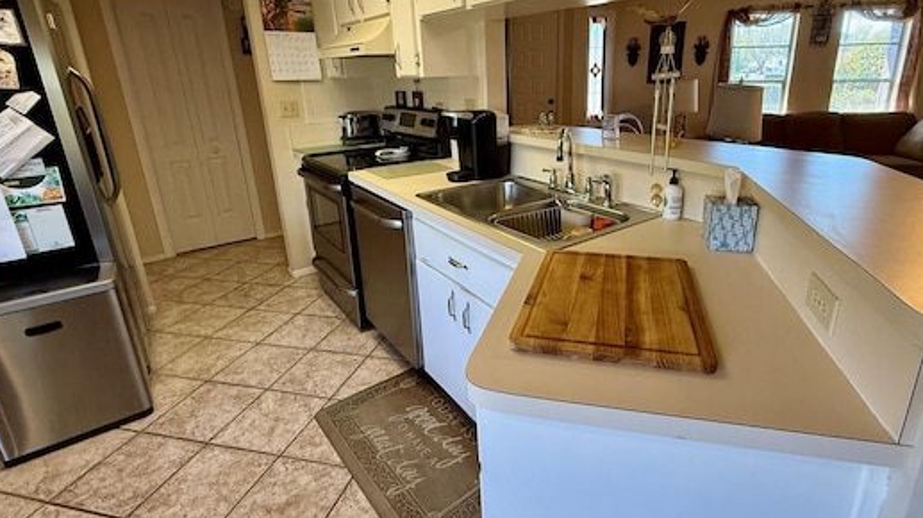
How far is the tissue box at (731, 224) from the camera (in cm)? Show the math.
Opposite edges: (740, 197), (739, 253)
True size: about 15.8 cm
Size in the image = sqrt((740 - 739)^2 + (253 - 197)^2) = 56 px
Focal length: about 440 px
Depth = focal length * true size / size in the image = 440 * 15.8 / 56 = 124.1 cm
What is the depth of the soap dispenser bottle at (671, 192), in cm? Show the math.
Opposite edges: (673, 169), (672, 220)
True size: about 17.7 cm
Size in the image = sqrt((673 - 672)^2 + (220 - 169)^2) = 51 px
Depth = focal length * true size / size in the image = 440 * 17.7 / 51 = 152.7 cm
